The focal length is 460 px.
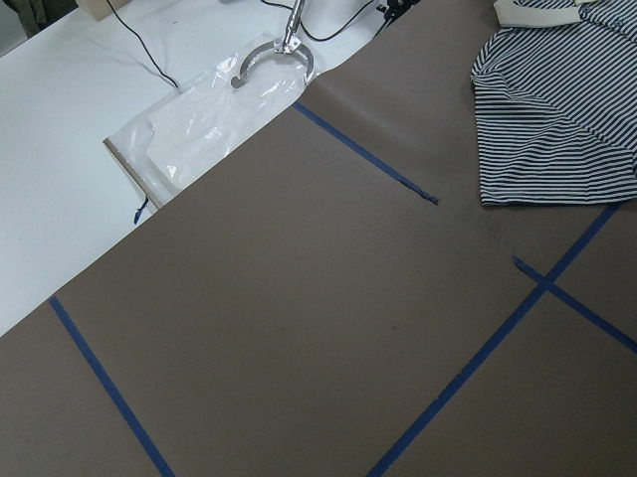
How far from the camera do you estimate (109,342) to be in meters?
0.519

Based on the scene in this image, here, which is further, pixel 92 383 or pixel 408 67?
pixel 408 67

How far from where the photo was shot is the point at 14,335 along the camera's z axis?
1.769 feet

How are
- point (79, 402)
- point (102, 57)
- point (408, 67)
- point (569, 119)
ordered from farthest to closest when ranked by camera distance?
point (102, 57) > point (408, 67) > point (569, 119) > point (79, 402)

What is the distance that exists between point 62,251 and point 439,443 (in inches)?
23.98

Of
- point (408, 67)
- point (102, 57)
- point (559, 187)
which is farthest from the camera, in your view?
point (102, 57)

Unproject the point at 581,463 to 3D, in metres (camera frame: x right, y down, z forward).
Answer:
(0.230, 0.195, 0.404)

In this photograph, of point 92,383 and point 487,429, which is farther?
point 92,383

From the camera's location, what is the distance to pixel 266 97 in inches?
31.69

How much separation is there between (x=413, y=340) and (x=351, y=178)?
0.215m

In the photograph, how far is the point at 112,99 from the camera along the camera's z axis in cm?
86.1

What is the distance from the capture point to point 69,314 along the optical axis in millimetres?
542

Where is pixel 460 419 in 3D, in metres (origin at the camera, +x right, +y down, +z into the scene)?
(0.133, 0.168, 0.434)

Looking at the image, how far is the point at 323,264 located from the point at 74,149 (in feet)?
1.821

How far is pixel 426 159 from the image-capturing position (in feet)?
1.890

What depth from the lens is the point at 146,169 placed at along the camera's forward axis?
0.762 m

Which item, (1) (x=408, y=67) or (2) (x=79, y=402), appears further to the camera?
(1) (x=408, y=67)

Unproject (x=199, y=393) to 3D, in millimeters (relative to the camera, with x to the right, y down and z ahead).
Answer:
(-124, 158, 479)

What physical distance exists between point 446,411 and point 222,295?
26.7cm

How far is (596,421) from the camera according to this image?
417 mm

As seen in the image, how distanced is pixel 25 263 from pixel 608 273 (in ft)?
2.593

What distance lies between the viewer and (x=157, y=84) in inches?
34.02

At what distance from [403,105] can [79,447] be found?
553mm
